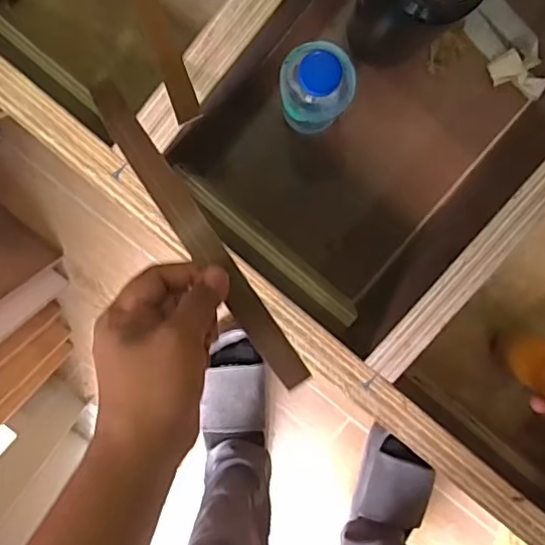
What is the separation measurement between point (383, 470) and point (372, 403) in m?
0.377

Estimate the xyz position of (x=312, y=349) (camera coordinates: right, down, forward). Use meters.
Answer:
(0.037, 0.071, 0.524)

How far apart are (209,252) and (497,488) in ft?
1.230

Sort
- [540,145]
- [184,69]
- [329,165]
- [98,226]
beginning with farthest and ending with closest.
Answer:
[98,226] > [329,165] > [540,145] > [184,69]

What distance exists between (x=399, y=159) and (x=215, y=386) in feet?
1.401

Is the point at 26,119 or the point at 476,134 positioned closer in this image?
the point at 26,119

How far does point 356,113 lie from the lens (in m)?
0.619

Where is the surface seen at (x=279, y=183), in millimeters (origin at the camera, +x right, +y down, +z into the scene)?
(8, -103, 642)

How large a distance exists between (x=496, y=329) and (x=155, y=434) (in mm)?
471

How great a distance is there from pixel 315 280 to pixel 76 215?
413mm

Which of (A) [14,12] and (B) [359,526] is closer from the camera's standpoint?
(A) [14,12]

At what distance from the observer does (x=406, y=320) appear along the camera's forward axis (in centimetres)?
51.7

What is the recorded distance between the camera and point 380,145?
2.058 ft

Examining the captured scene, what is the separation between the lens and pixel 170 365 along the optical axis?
0.323 meters

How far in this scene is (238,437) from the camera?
2.706ft

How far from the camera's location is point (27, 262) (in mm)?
773

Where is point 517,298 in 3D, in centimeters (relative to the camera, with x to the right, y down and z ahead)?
(28.6, 3.0, 65.2)

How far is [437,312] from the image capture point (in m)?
0.512

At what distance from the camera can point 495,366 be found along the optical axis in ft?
2.168

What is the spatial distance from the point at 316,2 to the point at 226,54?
0.590 ft

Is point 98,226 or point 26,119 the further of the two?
point 98,226

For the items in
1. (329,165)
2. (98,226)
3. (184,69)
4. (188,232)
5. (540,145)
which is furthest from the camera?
(98,226)

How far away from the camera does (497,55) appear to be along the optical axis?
595 mm
